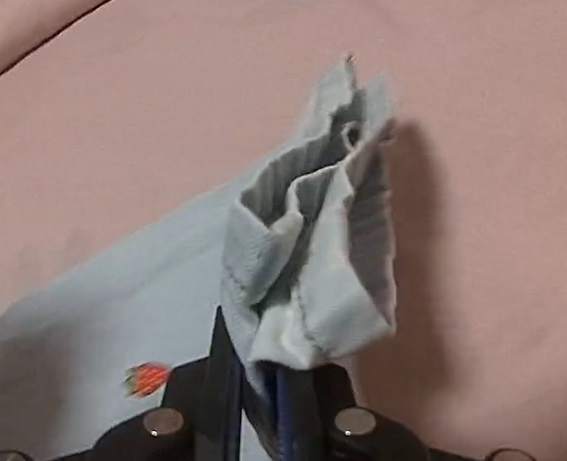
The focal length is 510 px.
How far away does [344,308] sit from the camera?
4.19 inches

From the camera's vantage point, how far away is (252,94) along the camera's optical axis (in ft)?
0.973

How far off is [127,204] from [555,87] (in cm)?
22.9

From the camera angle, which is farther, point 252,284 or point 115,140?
point 115,140

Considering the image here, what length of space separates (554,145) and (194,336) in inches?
6.40

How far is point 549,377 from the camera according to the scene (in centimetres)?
14.1

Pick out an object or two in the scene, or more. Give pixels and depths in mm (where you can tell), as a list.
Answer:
- pants (60, 316): 230 mm
- ribbed waistband (326, 216)

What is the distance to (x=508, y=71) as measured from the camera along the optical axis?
0.736 feet

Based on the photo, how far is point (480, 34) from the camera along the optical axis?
0.247 meters

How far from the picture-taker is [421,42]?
0.262 m

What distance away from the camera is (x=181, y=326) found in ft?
0.640

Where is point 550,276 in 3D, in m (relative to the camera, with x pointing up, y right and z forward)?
(-0.017, 0.092, 0.160)

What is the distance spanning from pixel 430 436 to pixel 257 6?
0.333 meters

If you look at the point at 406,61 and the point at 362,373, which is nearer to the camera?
the point at 362,373

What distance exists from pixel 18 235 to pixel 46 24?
1.221ft

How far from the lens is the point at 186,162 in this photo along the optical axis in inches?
11.03

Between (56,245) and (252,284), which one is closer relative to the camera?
(252,284)

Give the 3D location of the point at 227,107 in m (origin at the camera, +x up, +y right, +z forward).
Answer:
(0.072, -0.033, 0.297)
